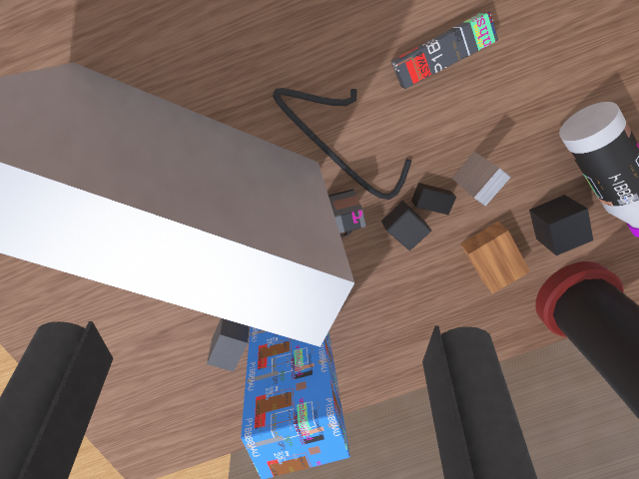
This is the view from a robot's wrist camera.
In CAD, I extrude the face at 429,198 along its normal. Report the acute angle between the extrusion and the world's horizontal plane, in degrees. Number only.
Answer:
90
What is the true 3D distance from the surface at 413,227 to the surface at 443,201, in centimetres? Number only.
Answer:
4
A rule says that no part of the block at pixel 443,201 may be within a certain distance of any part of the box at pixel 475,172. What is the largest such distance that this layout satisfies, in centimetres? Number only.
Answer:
1
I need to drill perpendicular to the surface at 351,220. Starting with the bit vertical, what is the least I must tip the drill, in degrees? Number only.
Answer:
0
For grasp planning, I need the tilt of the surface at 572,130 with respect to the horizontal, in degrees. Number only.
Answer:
90
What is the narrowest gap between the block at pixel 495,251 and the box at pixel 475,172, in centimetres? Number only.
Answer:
6
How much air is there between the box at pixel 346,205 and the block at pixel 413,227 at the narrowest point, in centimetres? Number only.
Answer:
3
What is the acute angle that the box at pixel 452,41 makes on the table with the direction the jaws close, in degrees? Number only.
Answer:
28
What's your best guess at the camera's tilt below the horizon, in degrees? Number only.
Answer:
63
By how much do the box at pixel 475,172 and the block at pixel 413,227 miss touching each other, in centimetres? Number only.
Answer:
5
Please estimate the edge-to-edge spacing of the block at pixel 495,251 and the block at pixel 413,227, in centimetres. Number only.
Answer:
5
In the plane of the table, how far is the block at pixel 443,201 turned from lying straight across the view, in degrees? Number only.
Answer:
16
